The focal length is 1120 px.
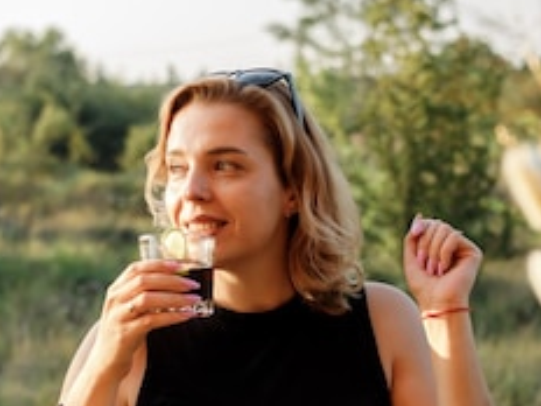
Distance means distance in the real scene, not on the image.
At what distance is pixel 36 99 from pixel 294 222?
2102cm

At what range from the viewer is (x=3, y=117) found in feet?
54.6

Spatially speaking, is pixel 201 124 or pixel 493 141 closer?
pixel 201 124

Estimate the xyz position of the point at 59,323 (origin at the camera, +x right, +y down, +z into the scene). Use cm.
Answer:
(-154, 88, 817)

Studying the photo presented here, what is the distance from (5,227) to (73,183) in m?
3.46

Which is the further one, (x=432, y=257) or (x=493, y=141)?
(x=493, y=141)

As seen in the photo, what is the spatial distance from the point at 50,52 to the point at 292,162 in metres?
27.7

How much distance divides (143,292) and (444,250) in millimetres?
560

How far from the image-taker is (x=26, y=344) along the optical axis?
24.1 feet

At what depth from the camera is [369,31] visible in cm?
695

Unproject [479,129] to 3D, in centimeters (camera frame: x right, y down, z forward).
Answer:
(131, -46, 705)

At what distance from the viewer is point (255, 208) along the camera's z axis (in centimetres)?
222

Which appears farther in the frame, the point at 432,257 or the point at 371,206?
the point at 371,206

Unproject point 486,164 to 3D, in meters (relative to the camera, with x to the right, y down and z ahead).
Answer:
(1.35, -0.24, 7.01)

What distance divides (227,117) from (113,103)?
23.4 metres

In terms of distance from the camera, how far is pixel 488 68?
6.78 metres

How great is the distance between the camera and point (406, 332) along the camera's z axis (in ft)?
7.63

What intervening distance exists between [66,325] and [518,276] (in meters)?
3.53

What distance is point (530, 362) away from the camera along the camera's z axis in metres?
5.66

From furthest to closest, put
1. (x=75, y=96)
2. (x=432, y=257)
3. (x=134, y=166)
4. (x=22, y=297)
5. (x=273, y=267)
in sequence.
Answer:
(x=75, y=96) → (x=134, y=166) → (x=22, y=297) → (x=273, y=267) → (x=432, y=257)

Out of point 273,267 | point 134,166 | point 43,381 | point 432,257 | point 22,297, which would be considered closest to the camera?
point 432,257

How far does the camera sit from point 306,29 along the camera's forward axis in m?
7.24

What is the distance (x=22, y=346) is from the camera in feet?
24.2
